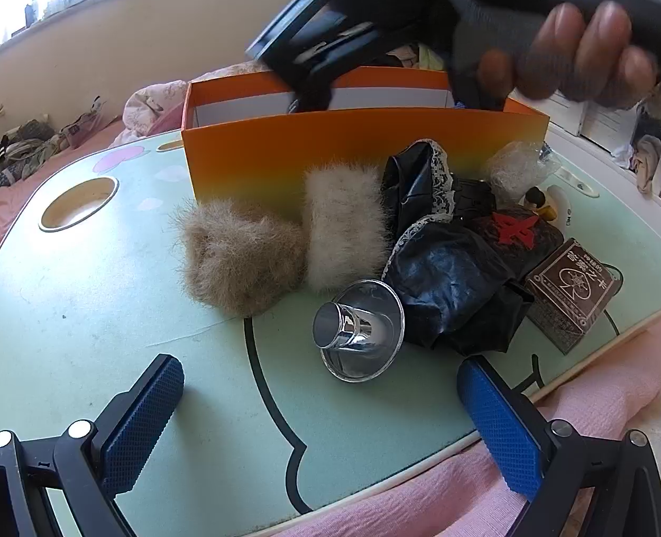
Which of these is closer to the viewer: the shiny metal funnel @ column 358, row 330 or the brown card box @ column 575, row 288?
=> The shiny metal funnel
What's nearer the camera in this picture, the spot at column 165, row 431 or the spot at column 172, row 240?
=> The spot at column 165, row 431
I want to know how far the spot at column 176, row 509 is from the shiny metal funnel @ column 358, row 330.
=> 0.092 m
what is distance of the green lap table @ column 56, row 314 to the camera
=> 0.134 m
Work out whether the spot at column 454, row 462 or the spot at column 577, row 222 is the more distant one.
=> The spot at column 577, row 222
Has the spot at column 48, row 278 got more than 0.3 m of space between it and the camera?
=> Nope
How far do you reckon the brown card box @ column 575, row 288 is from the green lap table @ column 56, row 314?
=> 0.277 m
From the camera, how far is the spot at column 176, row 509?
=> 0.079 m
